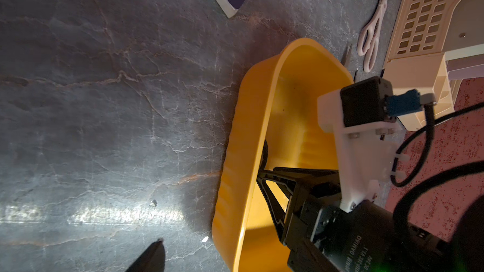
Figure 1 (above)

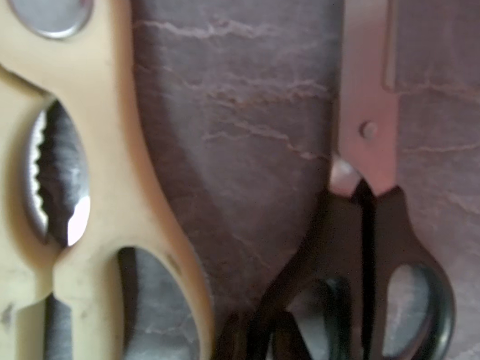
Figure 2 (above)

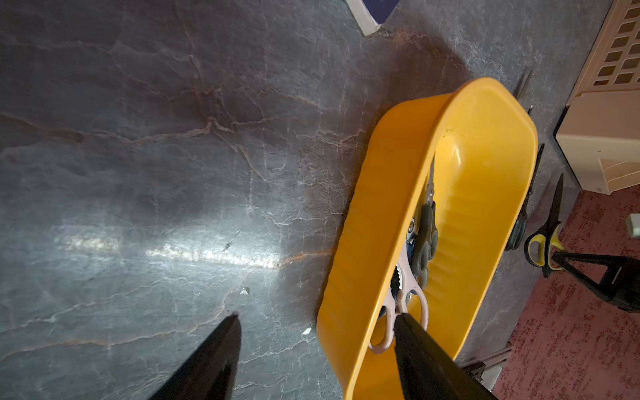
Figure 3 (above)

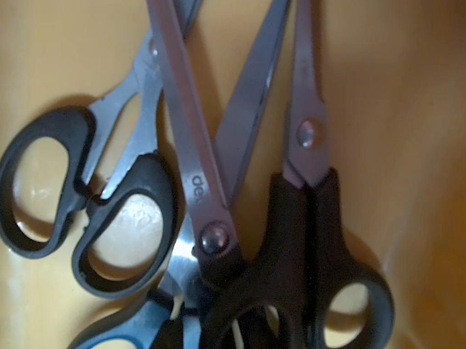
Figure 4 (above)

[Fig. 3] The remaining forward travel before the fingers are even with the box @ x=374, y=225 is 2.6 inches.
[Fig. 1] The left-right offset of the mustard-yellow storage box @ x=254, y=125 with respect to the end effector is 0.8 inches right.
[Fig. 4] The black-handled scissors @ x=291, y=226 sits 1.7 inches from the gripper's fingertips.
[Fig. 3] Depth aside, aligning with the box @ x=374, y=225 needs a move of 1.5 inches right and 0.2 inches up.
